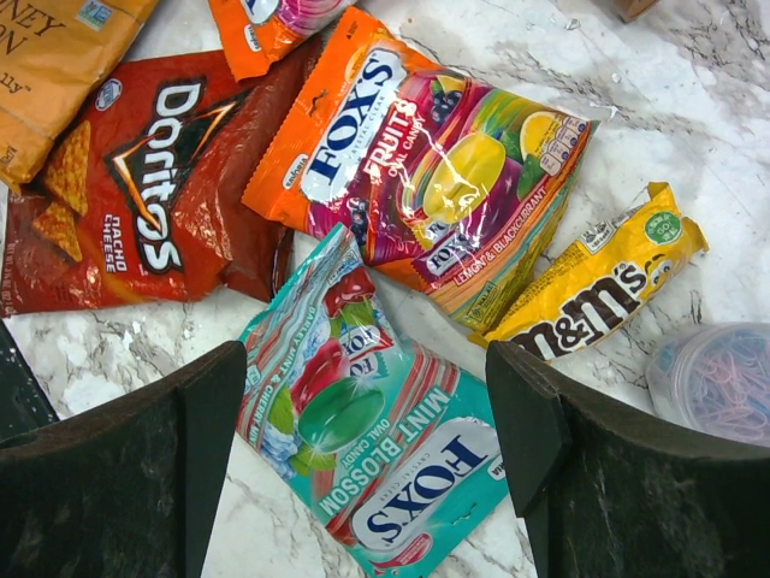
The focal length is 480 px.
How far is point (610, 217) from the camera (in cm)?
26.4
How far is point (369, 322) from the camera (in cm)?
23.6
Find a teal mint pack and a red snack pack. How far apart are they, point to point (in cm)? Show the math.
Teal mint pack: pixel (369, 424), depth ≈ 23.7 cm
Red snack pack: pixel (132, 216), depth ≈ 28.5 cm
Offset across the image ≈ 18.4 cm
Depth offset = 28.5 − 23.7 = 4.8 cm
Total distance = √(offset across the image² + depth offset²) = √(18.4² + 4.8²) = 19.0 cm
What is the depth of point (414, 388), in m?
0.230
